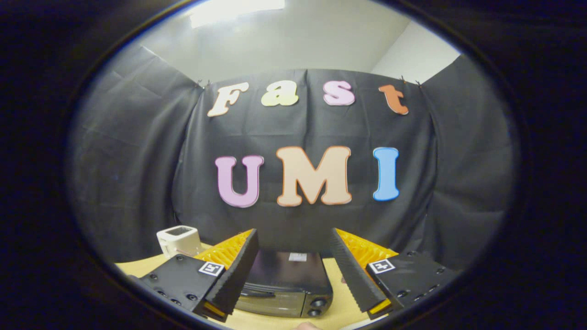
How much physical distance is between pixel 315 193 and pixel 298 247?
32.5 centimetres

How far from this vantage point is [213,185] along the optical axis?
73.4cm

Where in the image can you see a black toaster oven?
[286,282]

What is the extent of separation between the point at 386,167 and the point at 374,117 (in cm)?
31.5

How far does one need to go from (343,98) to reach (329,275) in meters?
1.018

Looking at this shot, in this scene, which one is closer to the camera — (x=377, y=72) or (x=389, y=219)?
(x=389, y=219)

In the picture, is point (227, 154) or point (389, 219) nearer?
point (389, 219)

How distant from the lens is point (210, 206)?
28.23 inches

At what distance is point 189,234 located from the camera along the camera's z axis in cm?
47.9

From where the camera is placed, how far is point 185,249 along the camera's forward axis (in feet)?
1.318

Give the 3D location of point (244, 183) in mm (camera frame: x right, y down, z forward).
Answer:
(-261, 68, 710)

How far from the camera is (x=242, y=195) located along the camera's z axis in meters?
0.696

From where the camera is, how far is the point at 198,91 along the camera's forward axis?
0.901 meters

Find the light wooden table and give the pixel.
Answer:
(137, 266)

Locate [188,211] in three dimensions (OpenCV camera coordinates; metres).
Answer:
(-0.678, 0.288, 0.731)

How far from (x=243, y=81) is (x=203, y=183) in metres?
0.870

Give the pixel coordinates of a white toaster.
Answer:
(179, 239)

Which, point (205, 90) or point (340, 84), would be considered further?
point (205, 90)

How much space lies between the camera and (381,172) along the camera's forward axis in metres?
0.649

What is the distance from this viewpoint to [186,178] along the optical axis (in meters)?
0.759
